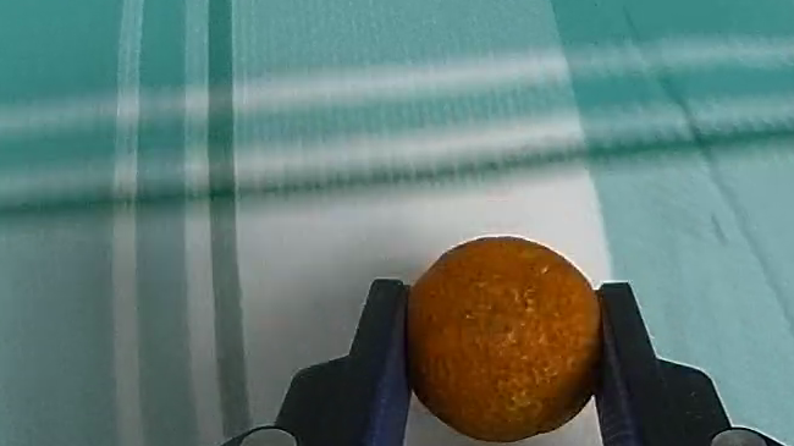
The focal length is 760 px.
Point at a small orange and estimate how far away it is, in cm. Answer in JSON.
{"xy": [502, 352], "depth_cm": 10.2}
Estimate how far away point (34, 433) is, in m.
0.123
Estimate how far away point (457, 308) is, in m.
0.105
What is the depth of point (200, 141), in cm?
15.7
